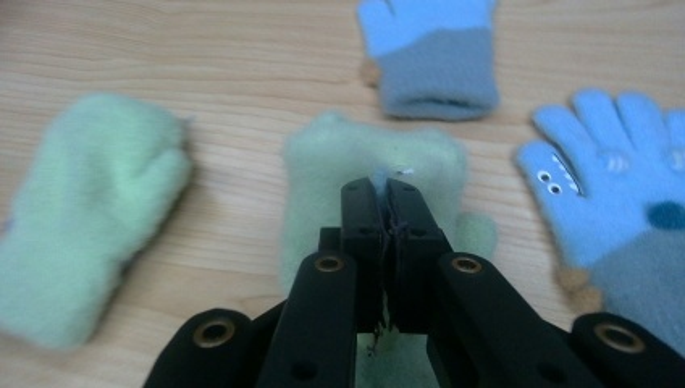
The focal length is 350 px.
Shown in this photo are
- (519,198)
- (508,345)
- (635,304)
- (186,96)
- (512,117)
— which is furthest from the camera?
(186,96)

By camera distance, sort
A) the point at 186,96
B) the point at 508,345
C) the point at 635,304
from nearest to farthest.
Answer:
1. the point at 508,345
2. the point at 635,304
3. the point at 186,96

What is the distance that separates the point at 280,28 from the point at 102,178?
0.143 metres

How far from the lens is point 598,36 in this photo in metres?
0.207

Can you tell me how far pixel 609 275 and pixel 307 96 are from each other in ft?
0.533

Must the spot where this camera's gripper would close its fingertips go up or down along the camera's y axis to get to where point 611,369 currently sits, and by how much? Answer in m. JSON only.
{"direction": "down", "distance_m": 0.018}

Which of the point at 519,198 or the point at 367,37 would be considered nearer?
the point at 519,198

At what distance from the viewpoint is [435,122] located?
7.19 inches

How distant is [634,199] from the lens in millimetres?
145

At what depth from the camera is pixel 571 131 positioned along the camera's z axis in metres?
0.165

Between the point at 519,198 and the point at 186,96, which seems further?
the point at 186,96

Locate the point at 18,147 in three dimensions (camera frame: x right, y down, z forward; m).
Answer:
(-0.179, -0.025, 0.194)

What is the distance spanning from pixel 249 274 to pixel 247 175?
0.050 metres

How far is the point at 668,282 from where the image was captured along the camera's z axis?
127 mm

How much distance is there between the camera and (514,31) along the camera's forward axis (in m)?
0.213

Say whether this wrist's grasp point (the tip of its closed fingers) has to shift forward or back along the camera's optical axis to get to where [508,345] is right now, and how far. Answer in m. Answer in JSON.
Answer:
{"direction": "back", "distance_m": 0.062}

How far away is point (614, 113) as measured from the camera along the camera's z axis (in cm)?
17.0

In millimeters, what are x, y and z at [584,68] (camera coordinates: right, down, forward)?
(136, -70, 195)

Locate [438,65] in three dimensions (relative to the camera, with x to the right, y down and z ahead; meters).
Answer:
(0.050, -0.067, 0.182)

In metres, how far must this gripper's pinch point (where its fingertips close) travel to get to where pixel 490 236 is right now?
0.065

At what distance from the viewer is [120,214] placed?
0.479 ft

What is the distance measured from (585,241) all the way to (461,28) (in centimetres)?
13.2

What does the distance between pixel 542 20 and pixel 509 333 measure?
0.231 metres

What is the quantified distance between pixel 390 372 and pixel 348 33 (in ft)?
0.659

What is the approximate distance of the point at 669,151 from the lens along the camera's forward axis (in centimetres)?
15.5

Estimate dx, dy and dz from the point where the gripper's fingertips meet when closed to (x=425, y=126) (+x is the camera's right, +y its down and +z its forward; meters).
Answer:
(0.034, -0.041, 0.069)

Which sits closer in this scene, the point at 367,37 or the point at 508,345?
the point at 508,345
